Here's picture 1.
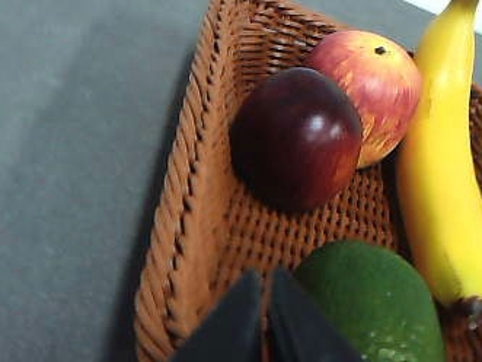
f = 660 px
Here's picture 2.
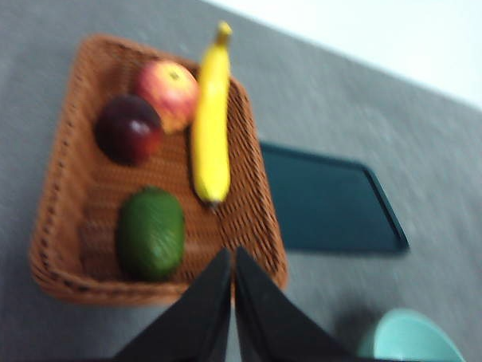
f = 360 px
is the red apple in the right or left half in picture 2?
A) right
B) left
B) left

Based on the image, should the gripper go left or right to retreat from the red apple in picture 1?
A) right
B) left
B) left

